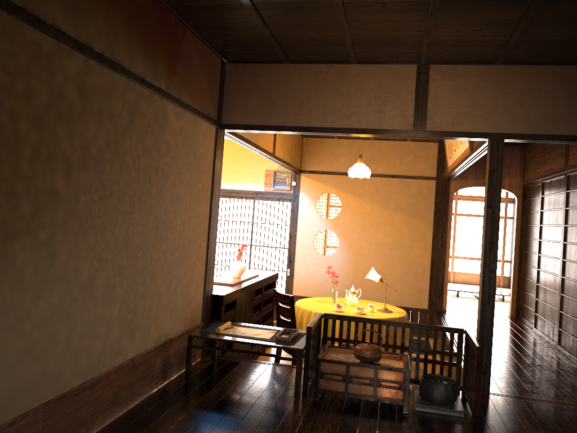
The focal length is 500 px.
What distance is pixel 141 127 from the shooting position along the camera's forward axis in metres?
3.08

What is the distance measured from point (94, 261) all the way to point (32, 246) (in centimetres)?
50

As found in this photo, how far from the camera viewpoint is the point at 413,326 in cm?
396

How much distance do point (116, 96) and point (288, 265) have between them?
5.72m

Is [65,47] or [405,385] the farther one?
[405,385]

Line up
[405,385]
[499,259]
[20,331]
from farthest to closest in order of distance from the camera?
[499,259] → [405,385] → [20,331]

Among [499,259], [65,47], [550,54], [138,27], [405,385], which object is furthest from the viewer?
[499,259]

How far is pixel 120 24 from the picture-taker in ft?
9.14

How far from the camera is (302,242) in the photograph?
8.17 meters

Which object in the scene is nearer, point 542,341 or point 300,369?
point 300,369

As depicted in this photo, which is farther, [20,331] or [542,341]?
[542,341]

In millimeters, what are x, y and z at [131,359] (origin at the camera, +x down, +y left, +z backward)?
(983, 984, -3120)

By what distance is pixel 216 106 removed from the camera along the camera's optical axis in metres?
4.32

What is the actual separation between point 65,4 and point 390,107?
261cm

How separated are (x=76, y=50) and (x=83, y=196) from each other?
0.72 m

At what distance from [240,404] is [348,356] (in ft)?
2.97

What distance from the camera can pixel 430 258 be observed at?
775 centimetres

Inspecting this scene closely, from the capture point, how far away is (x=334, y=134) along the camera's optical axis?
4.26 m

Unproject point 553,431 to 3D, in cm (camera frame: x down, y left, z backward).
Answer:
(150, -173, -327)

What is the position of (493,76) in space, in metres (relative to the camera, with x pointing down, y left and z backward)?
(-0.99, -1.63, -3.97)

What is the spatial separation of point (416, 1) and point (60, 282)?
2.51 metres

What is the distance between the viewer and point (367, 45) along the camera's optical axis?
3787 millimetres

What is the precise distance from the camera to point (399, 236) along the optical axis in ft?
25.8
